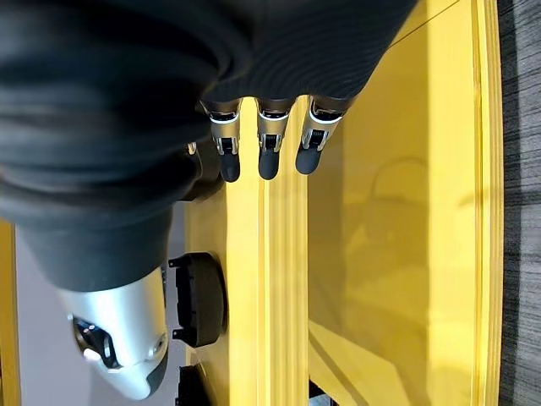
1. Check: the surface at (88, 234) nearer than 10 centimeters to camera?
Yes
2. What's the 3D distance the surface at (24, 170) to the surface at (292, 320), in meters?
Straight-line distance, the surface at (24, 170) to the surface at (292, 320): 0.218 meters.
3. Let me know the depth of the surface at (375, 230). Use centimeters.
The estimated depth of the surface at (375, 230) from the camera is 49.4 centimeters.
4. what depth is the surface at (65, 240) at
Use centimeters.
From the lens, the surface at (65, 240) is about 6.4 centimeters away.
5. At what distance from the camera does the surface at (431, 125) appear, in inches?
The distance from the camera to the surface at (431, 125) is 15.8 inches.
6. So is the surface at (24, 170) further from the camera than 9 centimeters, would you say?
No
